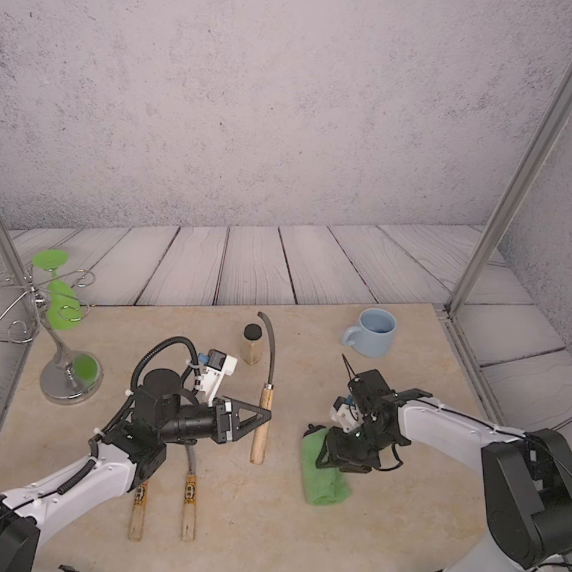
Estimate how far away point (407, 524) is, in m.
0.859
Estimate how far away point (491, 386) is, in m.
1.116
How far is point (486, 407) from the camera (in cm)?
105.3
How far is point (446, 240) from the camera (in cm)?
111.6
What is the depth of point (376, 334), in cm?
109.6
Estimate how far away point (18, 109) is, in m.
0.873
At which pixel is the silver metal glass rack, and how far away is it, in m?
(68, 376), 1.070 m
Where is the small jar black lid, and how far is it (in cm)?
(251, 337), 105.1 cm
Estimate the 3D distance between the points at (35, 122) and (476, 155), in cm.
92.3
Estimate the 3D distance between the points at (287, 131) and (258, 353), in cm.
50.7
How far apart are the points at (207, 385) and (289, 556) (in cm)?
37.8
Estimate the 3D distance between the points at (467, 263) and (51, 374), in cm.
109.4
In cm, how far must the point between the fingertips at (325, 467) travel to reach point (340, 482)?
4.2
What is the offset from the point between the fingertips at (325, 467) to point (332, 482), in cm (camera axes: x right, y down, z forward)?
0.1, 1.5, -5.4
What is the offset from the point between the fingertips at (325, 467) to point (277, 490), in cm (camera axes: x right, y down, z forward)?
-9.8, 4.7, -0.1
